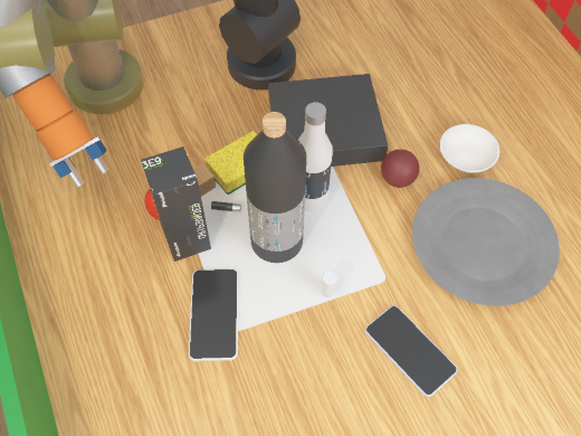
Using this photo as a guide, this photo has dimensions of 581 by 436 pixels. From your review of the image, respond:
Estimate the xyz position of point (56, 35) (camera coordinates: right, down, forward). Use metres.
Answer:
(-0.381, -0.297, 1.129)

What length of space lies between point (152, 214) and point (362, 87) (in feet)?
1.47

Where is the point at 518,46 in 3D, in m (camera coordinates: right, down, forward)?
(0.463, -0.347, 1.386)

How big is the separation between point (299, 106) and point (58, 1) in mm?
431

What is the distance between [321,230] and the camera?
3.797ft

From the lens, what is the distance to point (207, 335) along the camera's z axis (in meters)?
1.05

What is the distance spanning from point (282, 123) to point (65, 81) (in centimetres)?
58.8

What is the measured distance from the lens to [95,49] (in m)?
1.19

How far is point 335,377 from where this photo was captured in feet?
3.37

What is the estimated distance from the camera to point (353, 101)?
1244 millimetres

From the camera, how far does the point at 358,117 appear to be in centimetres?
122.4

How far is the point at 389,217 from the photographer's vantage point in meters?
1.17

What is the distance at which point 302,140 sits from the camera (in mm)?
1046

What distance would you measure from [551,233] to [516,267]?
0.287 ft

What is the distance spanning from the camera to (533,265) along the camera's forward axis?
111.7 cm

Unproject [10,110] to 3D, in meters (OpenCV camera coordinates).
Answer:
(-0.521, -0.201, 1.291)

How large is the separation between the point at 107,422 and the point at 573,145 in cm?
93.5
